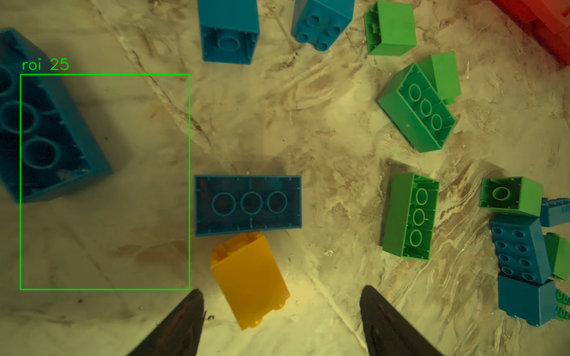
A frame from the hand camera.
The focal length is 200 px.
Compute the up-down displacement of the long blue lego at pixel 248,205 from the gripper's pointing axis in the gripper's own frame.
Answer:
0.024 m up
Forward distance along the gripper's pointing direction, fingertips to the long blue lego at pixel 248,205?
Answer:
0.043 m
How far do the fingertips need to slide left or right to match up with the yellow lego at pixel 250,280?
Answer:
0.016 m to the left
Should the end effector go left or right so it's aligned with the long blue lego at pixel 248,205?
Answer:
left
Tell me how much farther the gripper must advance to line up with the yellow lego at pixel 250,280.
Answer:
0.016 m
